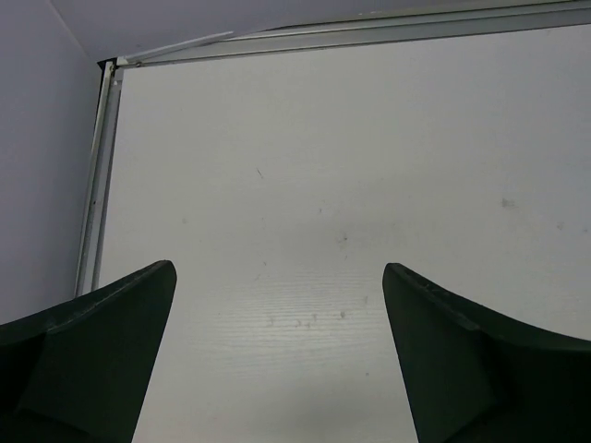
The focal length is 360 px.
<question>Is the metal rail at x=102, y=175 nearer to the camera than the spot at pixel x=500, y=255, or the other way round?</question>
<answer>The spot at pixel x=500, y=255</answer>
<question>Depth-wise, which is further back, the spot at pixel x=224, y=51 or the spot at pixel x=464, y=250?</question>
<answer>The spot at pixel x=224, y=51</answer>
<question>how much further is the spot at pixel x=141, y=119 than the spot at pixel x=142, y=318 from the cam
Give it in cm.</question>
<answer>Approximately 37.5 cm</answer>
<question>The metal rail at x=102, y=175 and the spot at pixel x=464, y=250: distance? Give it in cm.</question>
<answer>Approximately 45.7 cm</answer>
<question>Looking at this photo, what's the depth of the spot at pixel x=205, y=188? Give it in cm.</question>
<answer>Approximately 44.7 cm</answer>
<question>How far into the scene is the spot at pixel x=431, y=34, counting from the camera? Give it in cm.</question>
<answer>Approximately 50.9 cm</answer>
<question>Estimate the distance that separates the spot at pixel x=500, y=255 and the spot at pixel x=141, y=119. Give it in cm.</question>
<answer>Approximately 48.1 cm</answer>
